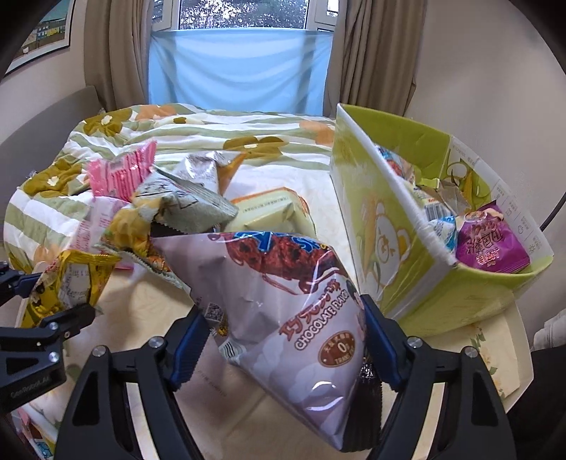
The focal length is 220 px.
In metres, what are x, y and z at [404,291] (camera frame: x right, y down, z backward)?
(0.079, 0.032, -0.122)

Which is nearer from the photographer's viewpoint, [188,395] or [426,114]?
[188,395]

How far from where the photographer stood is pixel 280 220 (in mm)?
190

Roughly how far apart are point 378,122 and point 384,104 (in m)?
1.16

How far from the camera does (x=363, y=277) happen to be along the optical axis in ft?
0.65

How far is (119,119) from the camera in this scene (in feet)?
2.47

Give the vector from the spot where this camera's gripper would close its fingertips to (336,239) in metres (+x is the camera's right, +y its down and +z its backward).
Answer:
(0.064, -0.039, -0.126)

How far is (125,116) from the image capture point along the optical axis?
774 millimetres

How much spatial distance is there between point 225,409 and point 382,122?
41.4 cm

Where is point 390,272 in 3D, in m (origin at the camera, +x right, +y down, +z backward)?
(0.078, 0.023, -0.141)

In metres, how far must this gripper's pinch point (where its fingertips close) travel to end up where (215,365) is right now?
0.08

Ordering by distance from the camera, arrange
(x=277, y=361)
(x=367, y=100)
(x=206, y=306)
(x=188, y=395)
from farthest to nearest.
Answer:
(x=367, y=100) > (x=188, y=395) > (x=206, y=306) > (x=277, y=361)

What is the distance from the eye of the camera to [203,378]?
13.6cm

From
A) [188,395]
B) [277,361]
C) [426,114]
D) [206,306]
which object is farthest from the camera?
[426,114]

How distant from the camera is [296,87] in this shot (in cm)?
115.8

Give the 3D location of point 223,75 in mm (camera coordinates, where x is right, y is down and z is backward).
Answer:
(-377, -1066, -1059)

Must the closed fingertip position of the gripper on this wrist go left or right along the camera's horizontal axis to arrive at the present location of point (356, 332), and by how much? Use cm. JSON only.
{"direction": "right", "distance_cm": 2.7}

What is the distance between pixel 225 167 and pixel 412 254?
21.4 centimetres

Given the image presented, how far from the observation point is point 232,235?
89 mm

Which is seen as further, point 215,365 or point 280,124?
point 280,124

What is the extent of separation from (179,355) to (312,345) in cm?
4.8

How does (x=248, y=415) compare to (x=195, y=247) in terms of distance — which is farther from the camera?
(x=248, y=415)

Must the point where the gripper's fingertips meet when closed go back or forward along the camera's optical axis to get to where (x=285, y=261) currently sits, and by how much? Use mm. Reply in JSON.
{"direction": "back", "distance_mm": 43}

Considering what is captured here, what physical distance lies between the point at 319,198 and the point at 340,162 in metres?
0.06

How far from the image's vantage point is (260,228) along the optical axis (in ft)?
0.61

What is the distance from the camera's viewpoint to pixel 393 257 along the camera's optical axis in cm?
13.5
